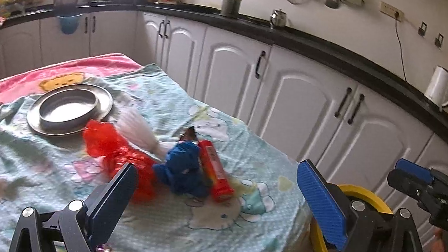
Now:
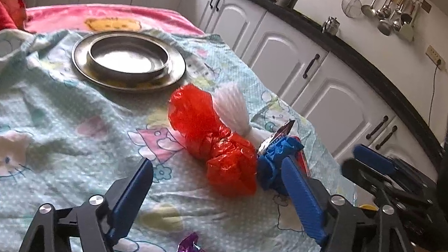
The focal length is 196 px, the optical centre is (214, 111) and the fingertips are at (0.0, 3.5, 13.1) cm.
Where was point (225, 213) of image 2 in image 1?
[134, 217]
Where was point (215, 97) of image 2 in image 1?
[118, 124]
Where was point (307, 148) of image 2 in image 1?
[239, 147]
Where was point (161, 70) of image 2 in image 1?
[89, 113]
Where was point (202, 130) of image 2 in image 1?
[108, 153]
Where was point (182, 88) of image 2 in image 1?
[89, 124]
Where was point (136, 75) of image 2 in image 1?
[71, 121]
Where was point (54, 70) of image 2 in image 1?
[16, 130]
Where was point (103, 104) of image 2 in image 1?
[47, 148]
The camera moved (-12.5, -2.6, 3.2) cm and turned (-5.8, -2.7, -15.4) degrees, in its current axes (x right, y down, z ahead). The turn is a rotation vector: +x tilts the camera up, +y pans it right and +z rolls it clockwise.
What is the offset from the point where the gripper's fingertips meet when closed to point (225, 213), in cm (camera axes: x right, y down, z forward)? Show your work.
Match in image 1: (134, 217)
Lens distortion: too large to triangulate
Depth ≈ 18.0 cm
Right of the camera ≈ 1.0 cm
Down from the camera ≈ 10.4 cm
From the fingertips = (right, down, depth) - fingertips = (1.0, 10.4, 18.0) - (0.0, 3.5, 13.1) = (1.0, 6.9, 4.9) cm
Between the fingers? no
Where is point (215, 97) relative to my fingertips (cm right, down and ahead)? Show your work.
Match in image 1: (118, 124)
Lens distortion: too large to triangulate
Depth ≈ 23.3 cm
Right of the camera = (x - centre x) · depth / focal length = (215 - 214) · 23.3 / 196 = 0.1 cm
Down from the camera = (y - centre y) · depth / focal length = (97 - 111) · 23.3 / 196 = -1.7 cm
From the fingertips = (right, down, depth) - fingertips = (0.1, -1.7, 23.3) - (0.0, 3.5, 13.1) = (0.1, -5.2, 10.2) cm
Between the fingers? no
